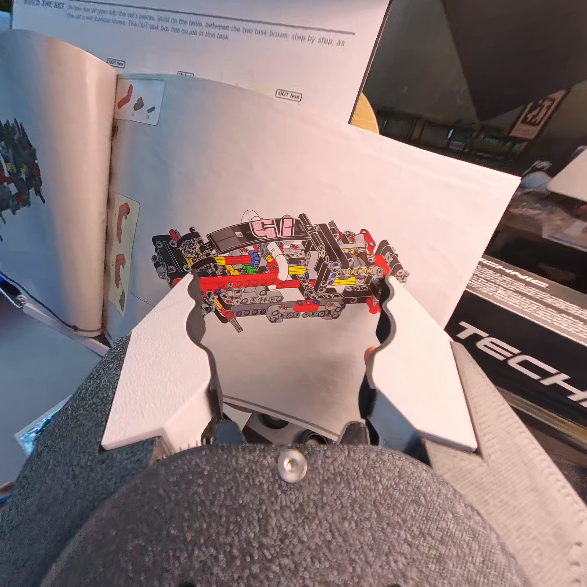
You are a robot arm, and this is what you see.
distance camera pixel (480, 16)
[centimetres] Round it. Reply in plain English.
Along the camera's viewing axis, pixel (480, 16) is 13 cm out.
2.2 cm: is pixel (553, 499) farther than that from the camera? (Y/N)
Y
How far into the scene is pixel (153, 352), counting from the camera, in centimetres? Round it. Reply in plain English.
Pixel (153, 352) has a depth from the camera of 8 cm.
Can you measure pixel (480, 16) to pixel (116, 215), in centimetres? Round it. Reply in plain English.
The direct distance between pixel (480, 16) and pixel (116, 215) works out to 25 cm.
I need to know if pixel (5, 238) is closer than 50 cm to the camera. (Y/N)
Y
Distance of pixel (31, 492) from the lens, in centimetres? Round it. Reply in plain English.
The range from the camera to pixel (31, 492) is 5 cm.
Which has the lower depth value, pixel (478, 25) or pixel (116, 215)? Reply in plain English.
Between pixel (478, 25) and pixel (116, 215), the one more in the foreground is pixel (478, 25).
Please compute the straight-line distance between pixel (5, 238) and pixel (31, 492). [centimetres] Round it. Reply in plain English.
The distance of pixel (5, 238) from pixel (31, 492) is about 29 cm.
